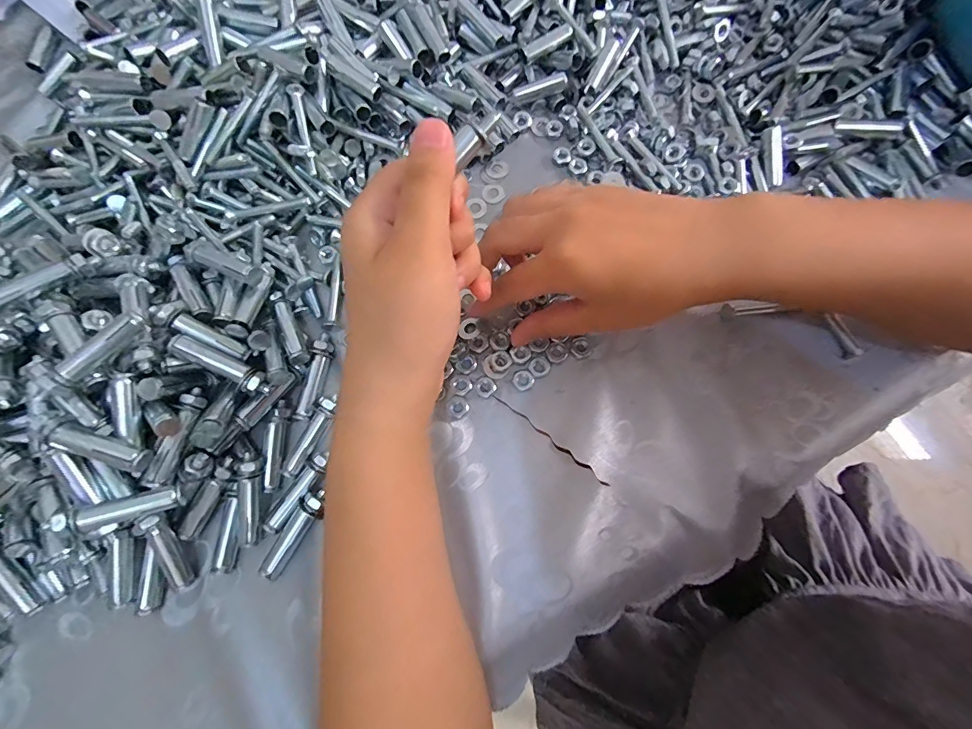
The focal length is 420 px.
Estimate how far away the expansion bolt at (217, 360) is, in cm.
23.6
